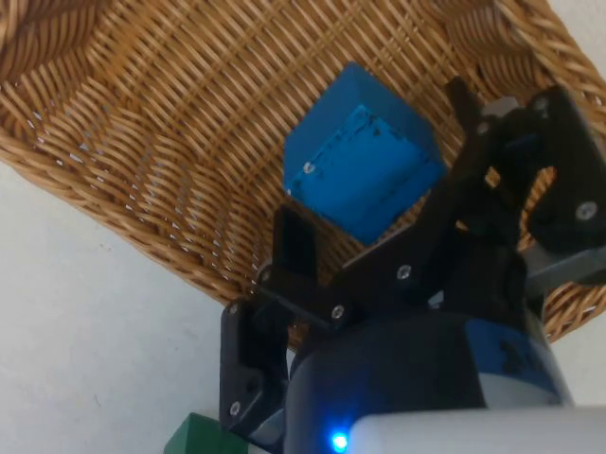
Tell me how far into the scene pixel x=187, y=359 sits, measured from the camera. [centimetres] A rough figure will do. Pixel x=187, y=359 sits about 40 cm away.
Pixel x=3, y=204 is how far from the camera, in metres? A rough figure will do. About 0.32 m.
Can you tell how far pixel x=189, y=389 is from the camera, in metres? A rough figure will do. Approximately 0.42 m.
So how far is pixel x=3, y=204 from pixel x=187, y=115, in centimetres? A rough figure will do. Best guess: 12 cm.
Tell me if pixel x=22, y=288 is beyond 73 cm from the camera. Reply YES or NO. NO.
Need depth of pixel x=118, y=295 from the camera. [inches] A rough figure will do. Around 14 in.
